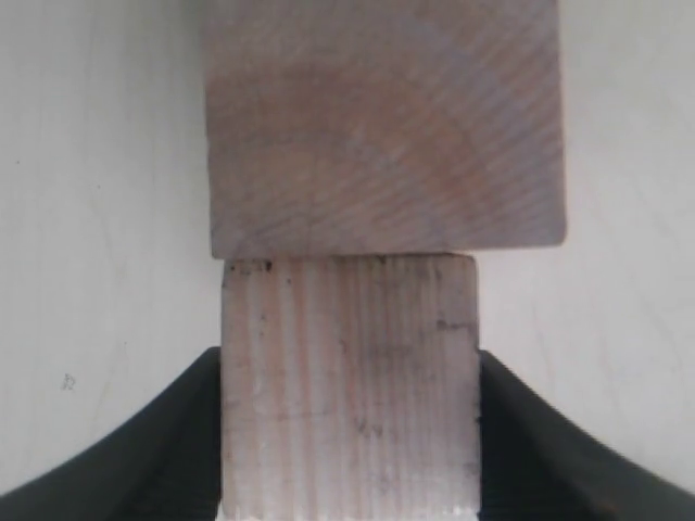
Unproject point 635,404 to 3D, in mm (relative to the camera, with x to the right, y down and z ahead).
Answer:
(82, 47, 153)

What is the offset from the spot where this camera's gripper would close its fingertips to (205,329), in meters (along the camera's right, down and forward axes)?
(-0.039, -0.007, 0.030)

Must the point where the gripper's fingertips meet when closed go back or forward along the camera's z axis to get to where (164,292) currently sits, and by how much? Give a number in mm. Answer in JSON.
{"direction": "forward", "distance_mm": 30}

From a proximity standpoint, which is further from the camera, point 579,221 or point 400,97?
point 579,221

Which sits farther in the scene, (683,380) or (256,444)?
(683,380)

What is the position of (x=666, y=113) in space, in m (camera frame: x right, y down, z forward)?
(0.091, -0.036, 0.153)

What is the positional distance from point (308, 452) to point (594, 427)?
0.097 m

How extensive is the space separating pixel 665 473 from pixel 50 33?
0.213 meters

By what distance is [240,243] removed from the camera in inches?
3.49

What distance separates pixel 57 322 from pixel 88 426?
0.030 meters

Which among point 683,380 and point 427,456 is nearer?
point 427,456

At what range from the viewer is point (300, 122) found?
88 mm

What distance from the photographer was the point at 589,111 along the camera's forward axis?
0.500 ft

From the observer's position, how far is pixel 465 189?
0.292 ft

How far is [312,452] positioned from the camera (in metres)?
0.097

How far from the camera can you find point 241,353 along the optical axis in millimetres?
96

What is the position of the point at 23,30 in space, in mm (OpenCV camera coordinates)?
(-89, -58, 149)

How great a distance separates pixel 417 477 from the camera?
0.318 feet

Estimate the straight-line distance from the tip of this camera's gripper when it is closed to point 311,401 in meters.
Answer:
0.024

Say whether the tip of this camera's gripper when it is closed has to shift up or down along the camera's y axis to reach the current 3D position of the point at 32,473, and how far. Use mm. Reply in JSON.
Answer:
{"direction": "down", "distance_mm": 33}

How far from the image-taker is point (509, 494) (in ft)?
0.301

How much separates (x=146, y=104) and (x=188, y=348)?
0.069 meters

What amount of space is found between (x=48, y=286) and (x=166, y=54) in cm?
7.2

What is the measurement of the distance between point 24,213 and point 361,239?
0.110 meters

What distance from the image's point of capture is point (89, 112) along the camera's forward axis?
0.491 feet
